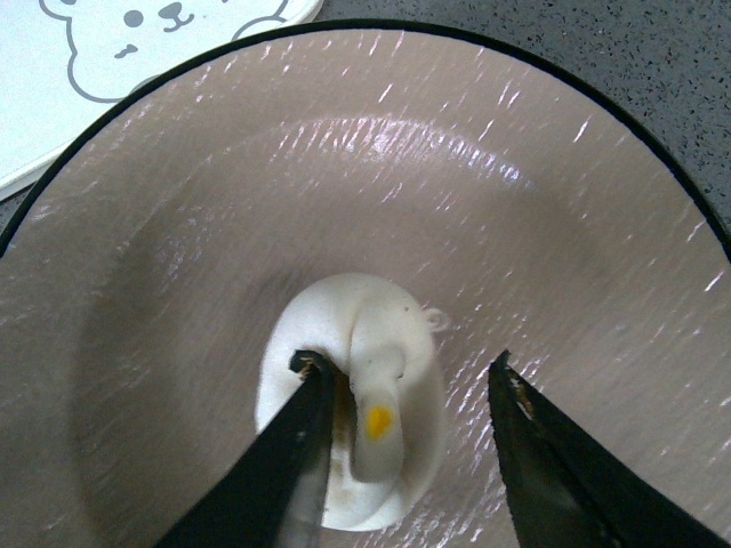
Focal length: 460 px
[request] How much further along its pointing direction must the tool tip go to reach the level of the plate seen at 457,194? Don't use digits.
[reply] fifty-nine millimetres
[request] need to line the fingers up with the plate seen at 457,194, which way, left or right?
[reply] right
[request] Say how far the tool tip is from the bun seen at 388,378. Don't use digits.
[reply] ten millimetres
